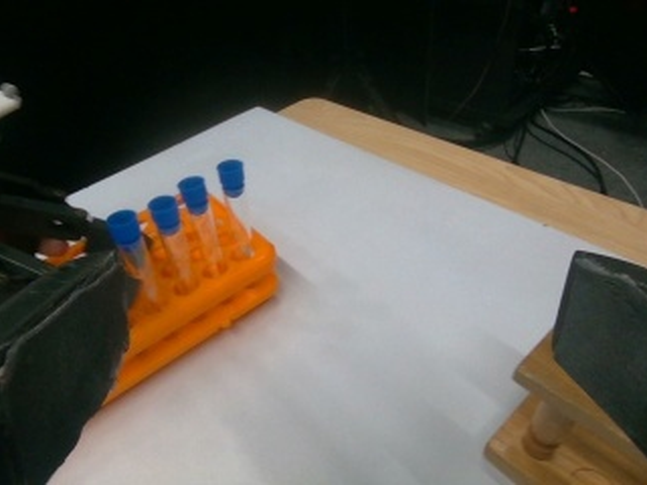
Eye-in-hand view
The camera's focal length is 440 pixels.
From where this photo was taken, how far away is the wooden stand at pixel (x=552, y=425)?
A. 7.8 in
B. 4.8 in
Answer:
A
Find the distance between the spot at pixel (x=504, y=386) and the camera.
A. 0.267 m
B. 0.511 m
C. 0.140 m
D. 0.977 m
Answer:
A
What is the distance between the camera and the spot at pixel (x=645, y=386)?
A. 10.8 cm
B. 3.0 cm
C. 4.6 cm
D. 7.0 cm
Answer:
D
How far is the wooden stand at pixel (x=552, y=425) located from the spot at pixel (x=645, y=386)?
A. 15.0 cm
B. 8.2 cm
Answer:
A
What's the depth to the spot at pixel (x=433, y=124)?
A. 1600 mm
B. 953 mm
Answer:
A
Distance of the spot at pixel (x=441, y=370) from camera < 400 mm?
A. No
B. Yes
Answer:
B
